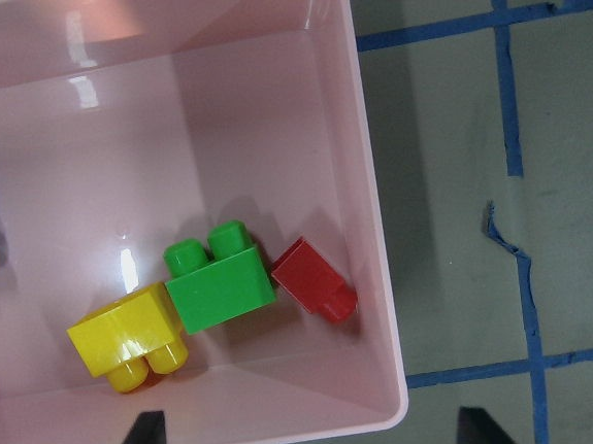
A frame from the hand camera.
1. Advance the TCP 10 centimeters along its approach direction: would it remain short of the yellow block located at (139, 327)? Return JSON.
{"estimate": true}
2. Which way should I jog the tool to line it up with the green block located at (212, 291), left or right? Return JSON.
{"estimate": "left"}
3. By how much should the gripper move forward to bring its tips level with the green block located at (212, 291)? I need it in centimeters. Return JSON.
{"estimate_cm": 15.2}
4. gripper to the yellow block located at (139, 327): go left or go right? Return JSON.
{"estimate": "left"}
